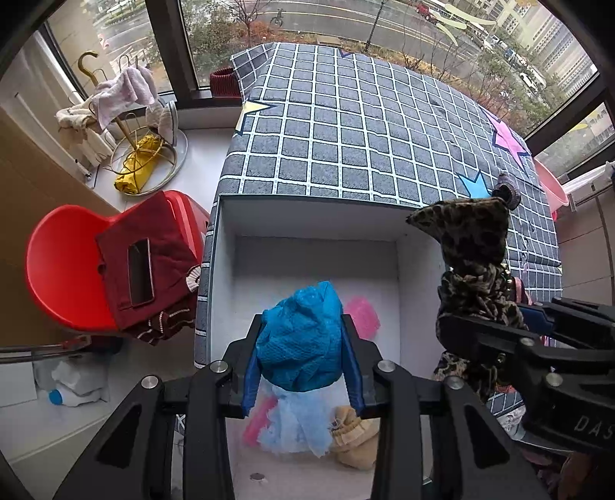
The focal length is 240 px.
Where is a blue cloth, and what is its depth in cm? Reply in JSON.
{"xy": [300, 339], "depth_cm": 8.7}
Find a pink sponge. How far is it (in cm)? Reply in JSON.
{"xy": [366, 320], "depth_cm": 23.5}
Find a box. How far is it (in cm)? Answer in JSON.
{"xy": [274, 245], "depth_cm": 26.7}
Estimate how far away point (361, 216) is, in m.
0.213
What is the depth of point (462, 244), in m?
0.093
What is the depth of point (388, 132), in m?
0.330
